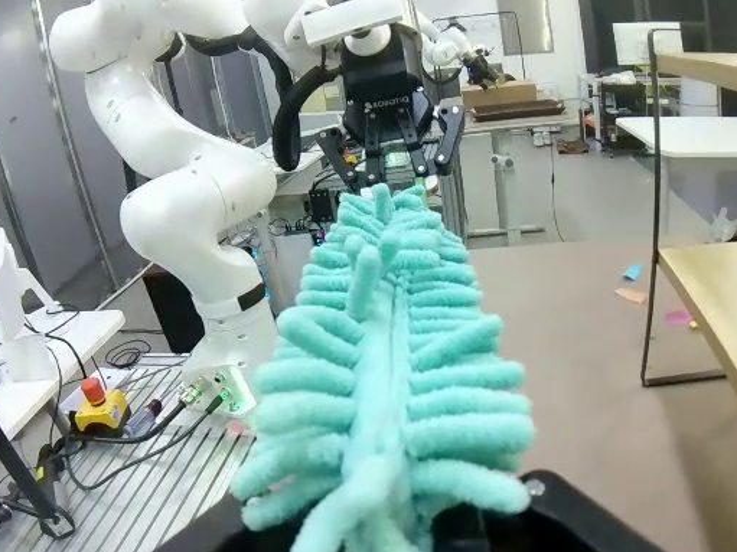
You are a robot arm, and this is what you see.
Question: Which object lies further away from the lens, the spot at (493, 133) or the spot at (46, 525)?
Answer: spot at (493, 133)

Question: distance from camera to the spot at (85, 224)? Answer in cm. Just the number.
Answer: 365

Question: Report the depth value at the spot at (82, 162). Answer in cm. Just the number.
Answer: 359

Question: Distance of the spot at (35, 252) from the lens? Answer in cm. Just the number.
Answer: 316

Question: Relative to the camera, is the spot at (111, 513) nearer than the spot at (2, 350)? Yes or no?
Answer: yes

